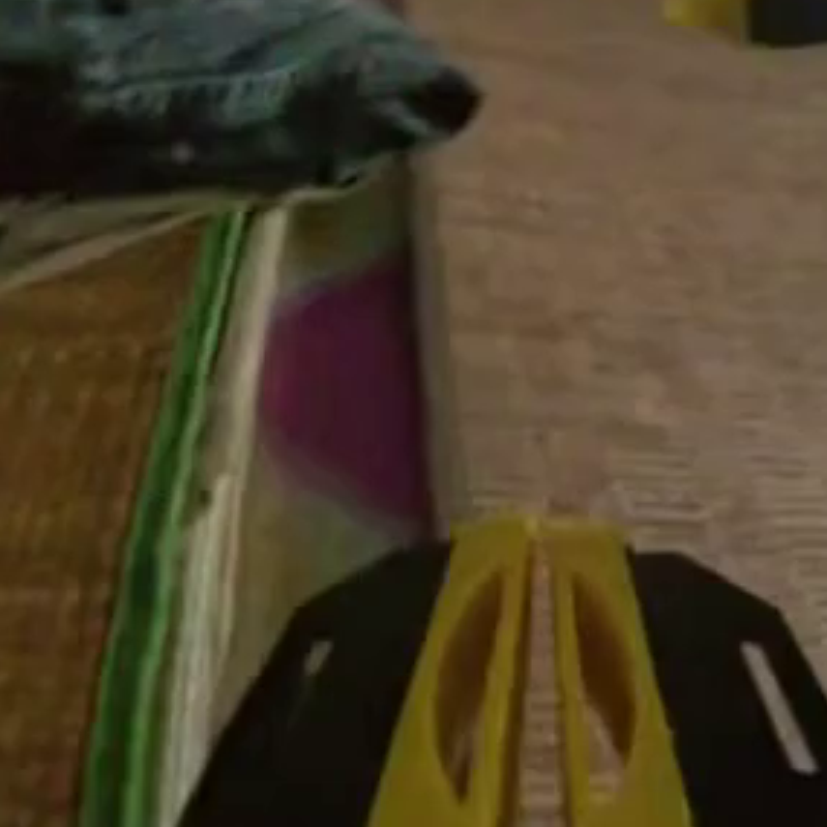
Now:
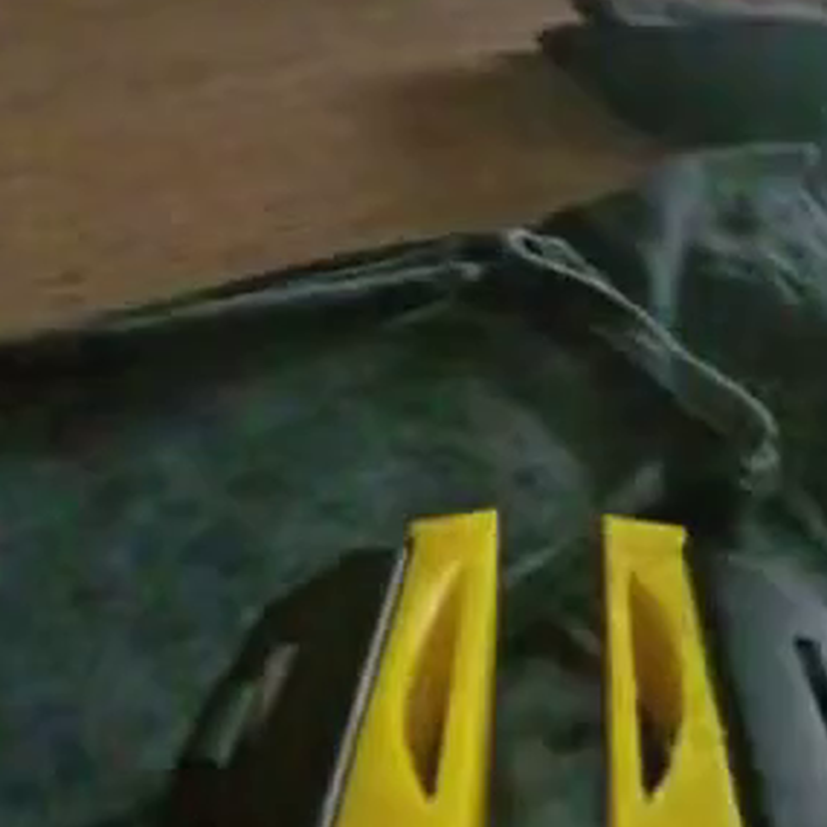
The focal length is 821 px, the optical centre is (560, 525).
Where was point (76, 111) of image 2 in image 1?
[635, 104]
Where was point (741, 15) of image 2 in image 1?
out of view
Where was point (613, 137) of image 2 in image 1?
out of view
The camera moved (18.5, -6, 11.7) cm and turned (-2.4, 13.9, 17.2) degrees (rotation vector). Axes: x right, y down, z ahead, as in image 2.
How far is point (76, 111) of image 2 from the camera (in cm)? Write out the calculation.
Same point in image 1: (635, 104)
Lens distortion: too large to triangulate
Estimated depth ≈ 57.9 cm
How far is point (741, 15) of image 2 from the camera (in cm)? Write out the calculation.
Same point in image 1: out of view, so can't triangulate
Estimated depth ≈ 65.7 cm
